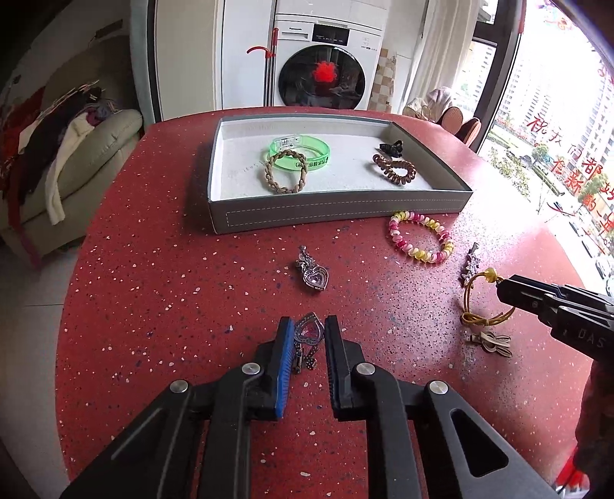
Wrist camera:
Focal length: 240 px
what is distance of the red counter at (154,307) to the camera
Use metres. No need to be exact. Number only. 0.14
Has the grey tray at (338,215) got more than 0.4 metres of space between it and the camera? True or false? false
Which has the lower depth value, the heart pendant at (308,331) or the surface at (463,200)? heart pendant at (308,331)
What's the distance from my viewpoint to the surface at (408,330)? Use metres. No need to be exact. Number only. 0.16
